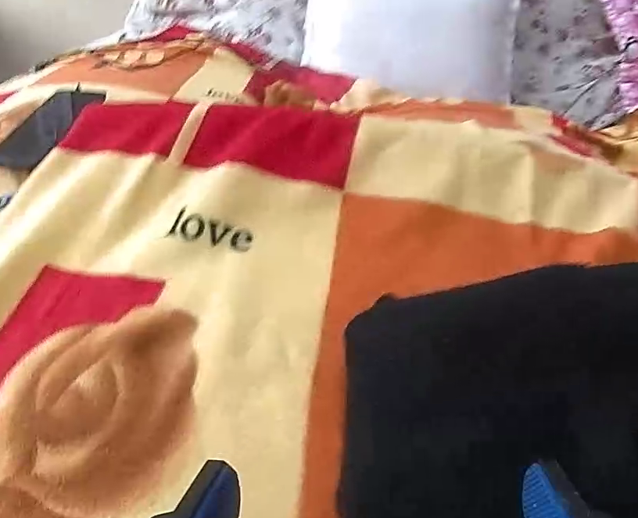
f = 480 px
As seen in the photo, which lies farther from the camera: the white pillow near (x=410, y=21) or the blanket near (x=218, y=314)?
white pillow

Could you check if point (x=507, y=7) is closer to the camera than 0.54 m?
No.

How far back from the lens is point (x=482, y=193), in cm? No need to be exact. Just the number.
33

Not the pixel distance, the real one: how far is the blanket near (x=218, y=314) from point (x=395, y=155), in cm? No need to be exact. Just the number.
17

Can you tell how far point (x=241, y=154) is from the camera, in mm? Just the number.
328

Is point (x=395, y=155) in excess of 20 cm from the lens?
Yes.

